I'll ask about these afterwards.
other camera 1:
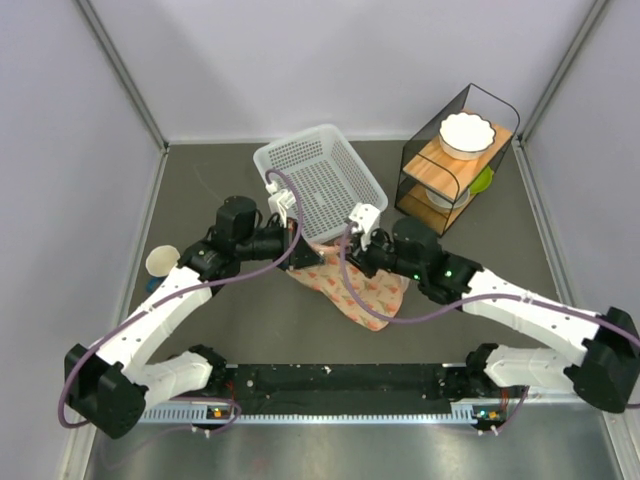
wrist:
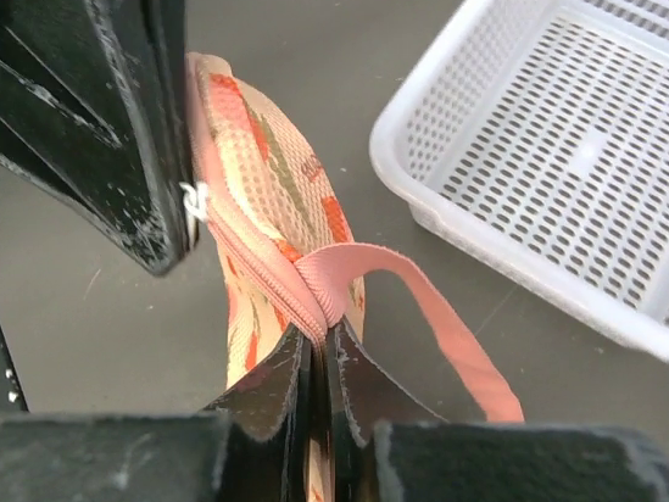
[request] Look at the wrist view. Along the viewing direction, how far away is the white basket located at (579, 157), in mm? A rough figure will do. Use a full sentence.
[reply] Measured from the camera, the white basket located at (579, 157) is 396 mm away.
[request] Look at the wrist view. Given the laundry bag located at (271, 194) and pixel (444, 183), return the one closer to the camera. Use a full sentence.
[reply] The laundry bag located at (271, 194) and pixel (444, 183) differ in depth, and the closer of them is the laundry bag located at (271, 194).
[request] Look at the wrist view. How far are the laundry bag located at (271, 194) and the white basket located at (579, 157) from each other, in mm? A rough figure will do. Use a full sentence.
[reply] The vector from the laundry bag located at (271, 194) to the white basket located at (579, 157) has a length of 350 mm.
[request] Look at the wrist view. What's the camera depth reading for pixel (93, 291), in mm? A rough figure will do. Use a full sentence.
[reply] Along the camera's viewing axis, pixel (93, 291) is 357 mm out.
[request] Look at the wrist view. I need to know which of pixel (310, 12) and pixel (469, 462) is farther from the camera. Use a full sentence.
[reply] Between pixel (310, 12) and pixel (469, 462), the more distant from the lens is pixel (310, 12).
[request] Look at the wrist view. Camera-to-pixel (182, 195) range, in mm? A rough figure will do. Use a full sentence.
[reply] Looking through the camera, pixel (182, 195) is about 125 mm away.
